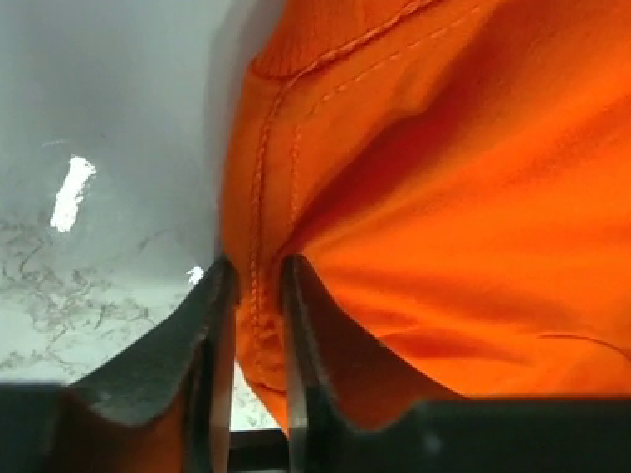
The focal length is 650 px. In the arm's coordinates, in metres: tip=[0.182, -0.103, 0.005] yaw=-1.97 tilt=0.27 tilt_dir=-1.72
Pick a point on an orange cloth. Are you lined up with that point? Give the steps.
Orange cloth: at (510, 141)
Where the gripper would land: (256, 271)
Gap right in the image ≈ 0.051 m
Gap up in the image ≈ 0.034 m
Image right, in the arm's axes = (cos(yaw), sin(yaw)) = (cos(-1.97), sin(-1.97)) = (-0.389, -0.921)
Image up, in the arm's axes = (-sin(yaw), cos(yaw)) = (0.921, -0.389)
Move = gap right × image right + gap up × image up = 0.051 × (-0.389, -0.921) + 0.034 × (0.921, -0.389) = (0.011, -0.060) m
Target = tip + move = (0.182, -0.103) + (0.011, -0.060) = (0.193, -0.163) m
Distance to move = √(0.011² + (-0.060)²) = 0.061 m
Lined up (within 0.02 m)? 0.061 ≥ 0.02, so no
